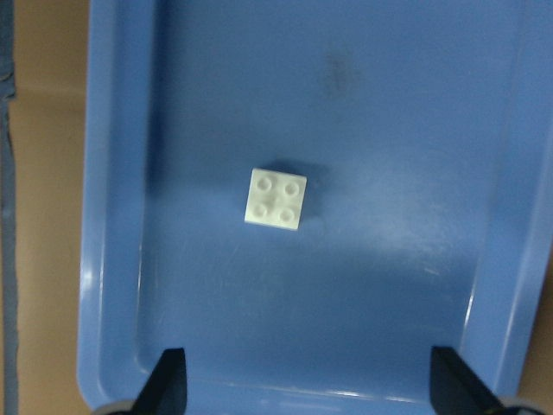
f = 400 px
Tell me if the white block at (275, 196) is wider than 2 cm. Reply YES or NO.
YES
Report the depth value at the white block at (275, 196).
It's roughly 0.239 m from the lens.
